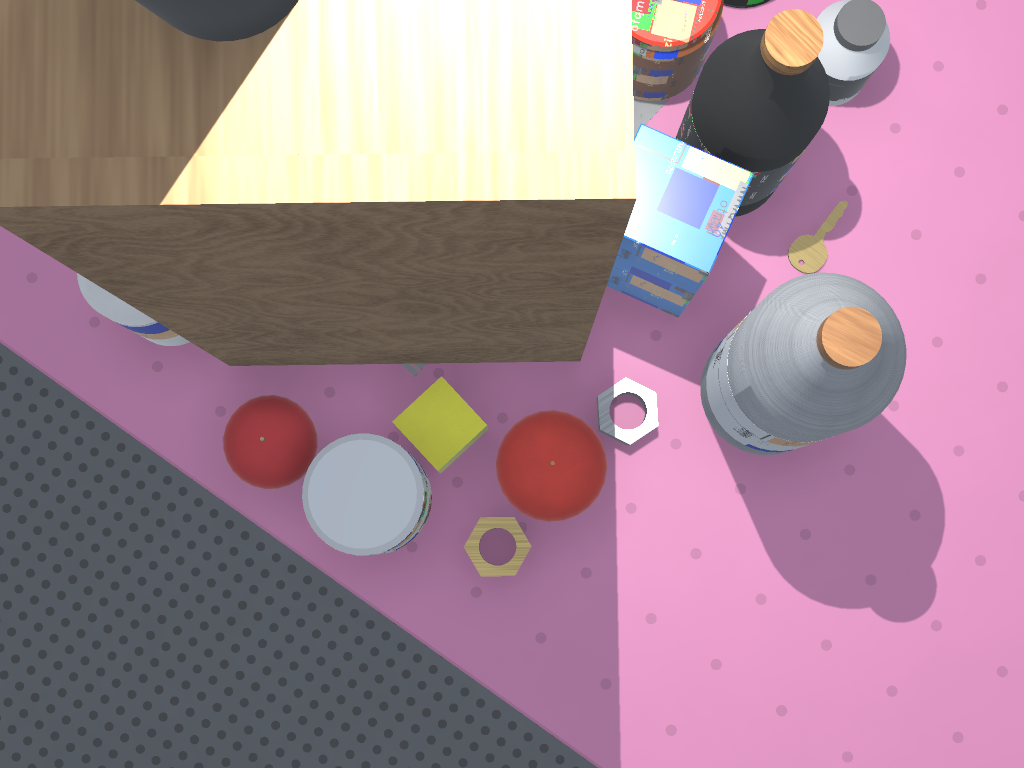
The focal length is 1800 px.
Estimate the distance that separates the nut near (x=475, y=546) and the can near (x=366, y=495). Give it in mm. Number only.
114
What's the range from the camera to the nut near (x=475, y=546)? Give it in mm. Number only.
1175
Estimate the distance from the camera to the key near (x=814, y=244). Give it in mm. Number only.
1209
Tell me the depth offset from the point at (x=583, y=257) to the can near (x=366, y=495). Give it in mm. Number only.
325
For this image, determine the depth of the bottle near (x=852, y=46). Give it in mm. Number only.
1113
